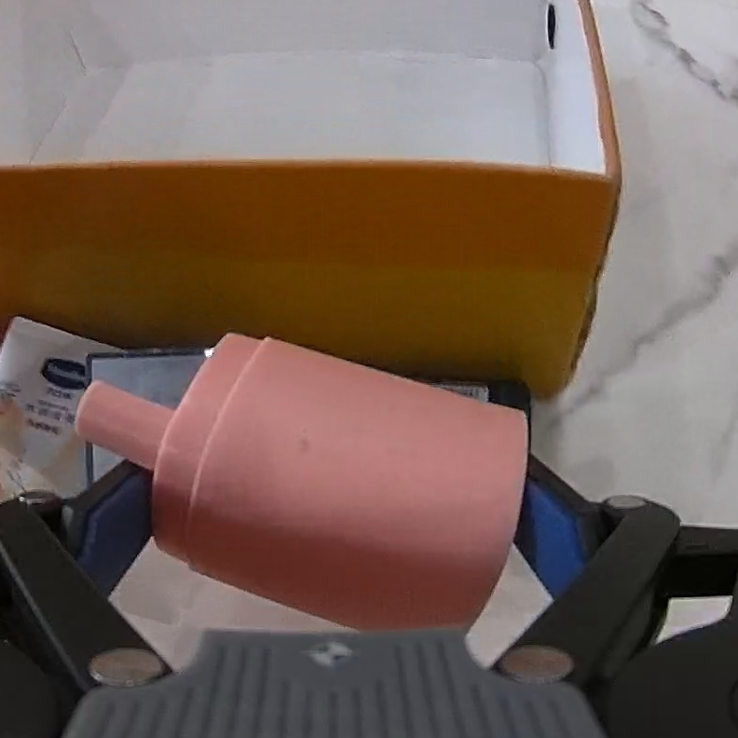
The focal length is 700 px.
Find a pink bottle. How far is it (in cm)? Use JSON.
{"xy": [336, 489], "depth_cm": 11.5}
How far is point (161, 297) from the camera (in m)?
0.236
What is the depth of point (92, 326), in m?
0.263
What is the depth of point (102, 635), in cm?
6.1
